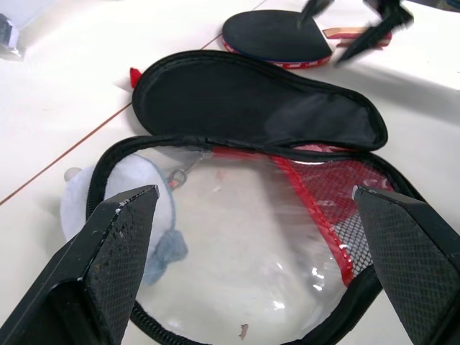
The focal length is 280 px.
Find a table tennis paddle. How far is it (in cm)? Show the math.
Position in the image: (269, 35)
Edges: (223, 25), (333, 49)
Size in the image = sqrt((333 - 223)^2 + (49 - 25)^2) = 113 px
Actual size: about 15.5 cm
Distance = focal length * actual size / size in the image = 280 * 15.5 / 113 = 38.4 cm
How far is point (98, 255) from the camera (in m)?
0.061
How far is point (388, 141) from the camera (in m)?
0.296
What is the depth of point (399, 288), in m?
0.075
